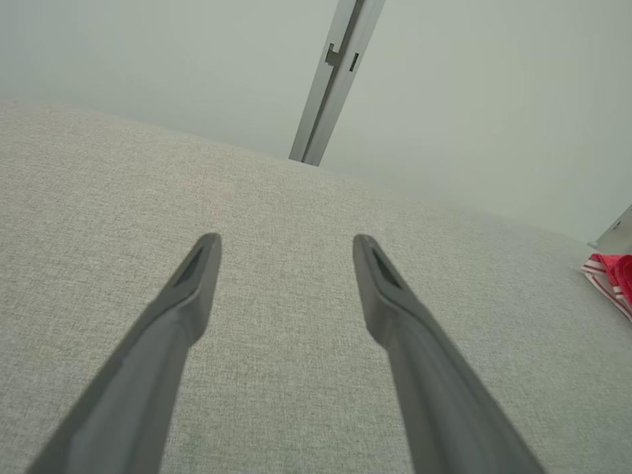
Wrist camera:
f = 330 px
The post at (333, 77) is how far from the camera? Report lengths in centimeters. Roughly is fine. Roughly 69 cm.
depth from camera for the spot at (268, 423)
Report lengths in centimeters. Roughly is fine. Roughly 17 cm.
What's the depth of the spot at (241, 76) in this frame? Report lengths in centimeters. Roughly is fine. Roughly 64 cm.
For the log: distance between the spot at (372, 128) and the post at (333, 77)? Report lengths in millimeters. Roughly 148 mm.
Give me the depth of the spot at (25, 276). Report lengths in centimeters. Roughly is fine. Roughly 18 cm.
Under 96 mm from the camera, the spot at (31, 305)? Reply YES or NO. NO.
